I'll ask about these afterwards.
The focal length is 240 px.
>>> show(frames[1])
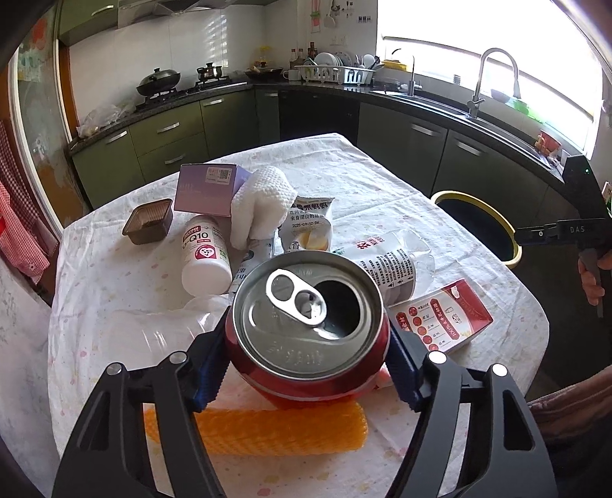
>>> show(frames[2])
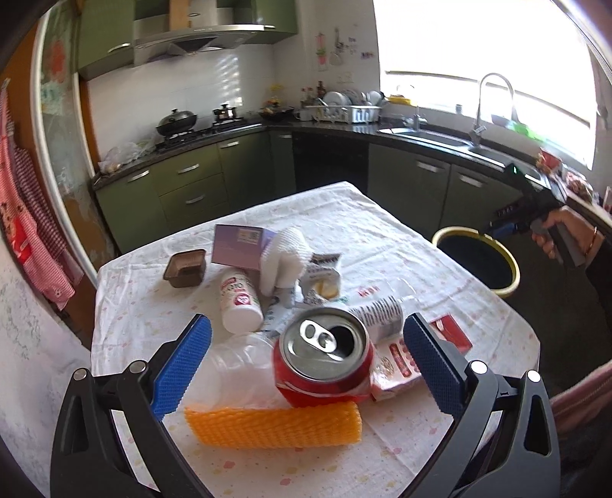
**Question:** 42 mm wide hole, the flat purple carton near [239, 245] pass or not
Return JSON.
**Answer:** {"result": false}

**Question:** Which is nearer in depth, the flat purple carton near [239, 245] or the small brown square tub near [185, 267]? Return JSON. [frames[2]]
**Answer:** {"result": "flat purple carton"}

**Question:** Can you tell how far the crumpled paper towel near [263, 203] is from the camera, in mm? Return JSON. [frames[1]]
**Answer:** {"result_mm": 208}

